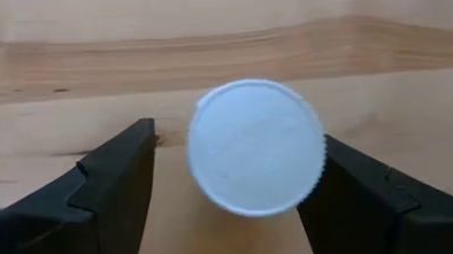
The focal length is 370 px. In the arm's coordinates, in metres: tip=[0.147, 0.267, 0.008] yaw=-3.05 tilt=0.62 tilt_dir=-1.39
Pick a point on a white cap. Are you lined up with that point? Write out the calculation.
White cap: pixel (256, 148)
Spot straight below the gripper: (226, 137)
Error right in the picture ~ 0.004 m
Error up in the picture ~ -0.006 m
Picture right, in the arm's axes = (cos(yaw), sin(yaw)) = (cos(-3.05), sin(-3.05)) = (-0.996, -0.091)
Picture up, in the arm's axes = (-sin(yaw), cos(yaw)) = (0.091, -0.996)
Move = error right * picture right + error up * picture up = 0.004 * (-0.996, -0.091) + (-0.006) * (0.091, -0.996) = (-0.005, 0.006) m
Target = tip + move = (0.147, 0.267) + (-0.005, 0.006) = (0.142, 0.273) m
Length of the move = sqrt((-0.005)**2 + 0.006**2) = 0.008 m
Lined up (within 0.02 m)? 0.008 < 0.02, so yes
